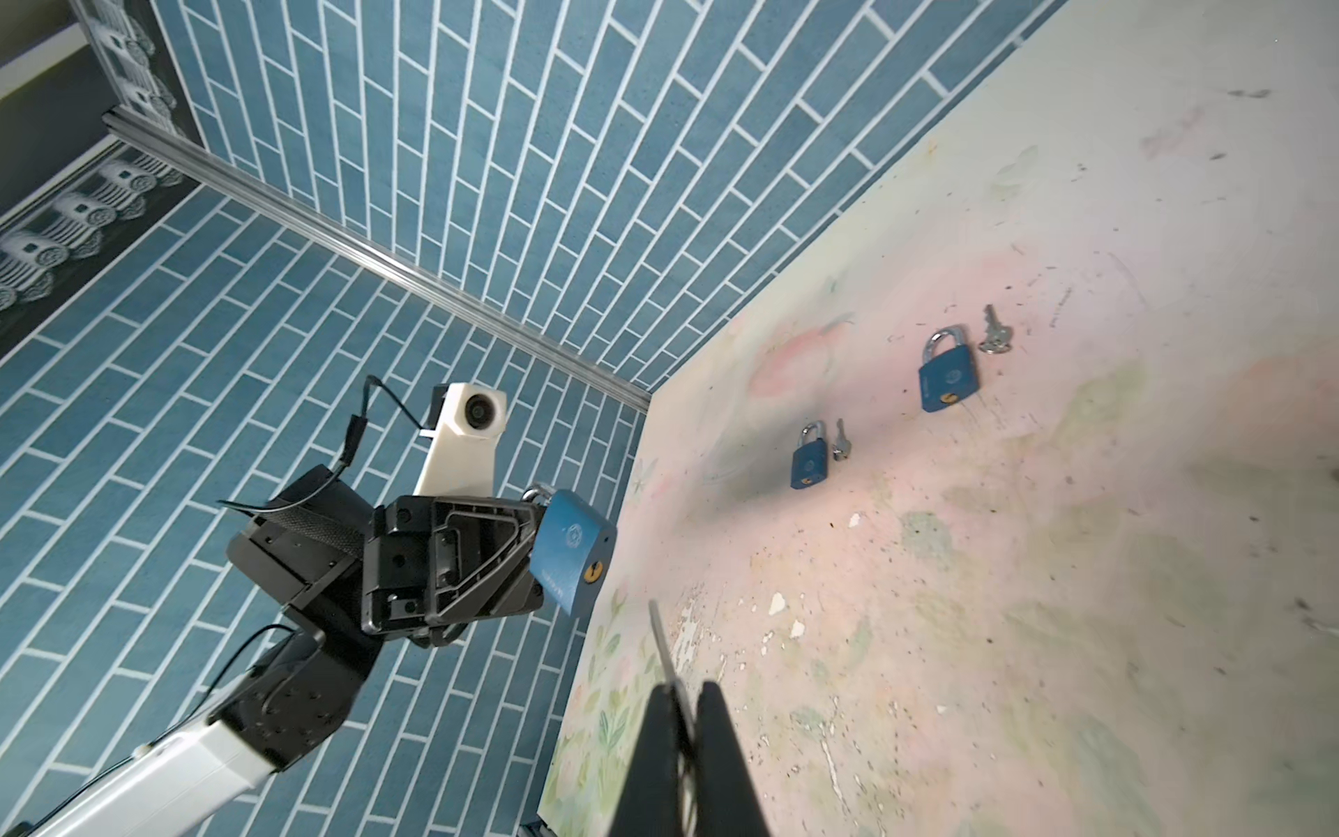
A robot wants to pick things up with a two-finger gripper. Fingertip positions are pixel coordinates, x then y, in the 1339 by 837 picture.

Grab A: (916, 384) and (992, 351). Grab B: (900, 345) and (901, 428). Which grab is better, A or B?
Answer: A

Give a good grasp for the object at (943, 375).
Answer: [[903, 395], [1009, 345]]

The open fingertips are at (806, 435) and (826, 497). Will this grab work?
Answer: Yes

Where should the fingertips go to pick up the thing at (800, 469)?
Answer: [[781, 496], [844, 430]]

